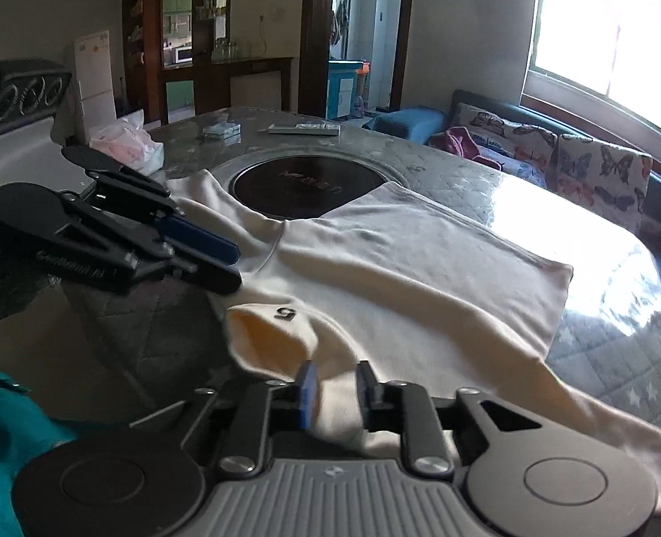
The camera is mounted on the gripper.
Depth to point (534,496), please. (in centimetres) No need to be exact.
4 centimeters
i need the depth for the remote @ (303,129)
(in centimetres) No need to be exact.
67 centimeters
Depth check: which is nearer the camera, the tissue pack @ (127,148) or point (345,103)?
the tissue pack @ (127,148)
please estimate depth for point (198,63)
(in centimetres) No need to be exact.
224 centimeters
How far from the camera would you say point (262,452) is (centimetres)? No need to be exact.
6 centimeters
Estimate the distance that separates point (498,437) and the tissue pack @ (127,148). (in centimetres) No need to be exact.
58 centimeters
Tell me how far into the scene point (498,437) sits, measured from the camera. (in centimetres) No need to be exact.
6 centimeters
